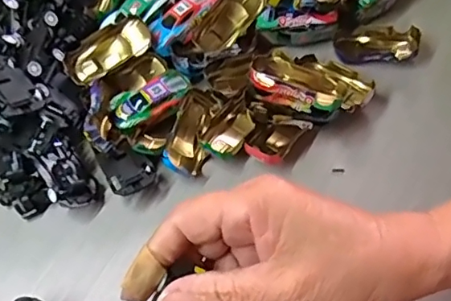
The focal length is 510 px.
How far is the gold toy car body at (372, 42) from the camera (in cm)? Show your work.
Endpoints: (333, 46), (420, 42)
Actual size ≈ 6.7 cm
Apparent size = √((420 − 333)² + (46 − 42)²) = 87 px
Distance = focal length × actual size ÷ apparent size = 510 × 6.7 ÷ 87 = 39.3 cm
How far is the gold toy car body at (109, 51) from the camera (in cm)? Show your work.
Endpoints: (68, 72), (147, 27)
Actual size ≈ 6.7 cm
Apparent size = √((147 − 68)² + (72 − 27)²) = 91 px
Distance = focal length × actual size ÷ apparent size = 510 × 6.7 ÷ 91 = 37.5 cm
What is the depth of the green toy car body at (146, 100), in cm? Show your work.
Endpoints: (112, 119), (190, 81)
Actual size ≈ 6.1 cm
Apparent size = √((190 − 112)² + (119 − 81)²) = 87 px
Distance = focal length × actual size ÷ apparent size = 510 × 6.1 ÷ 87 = 35.8 cm
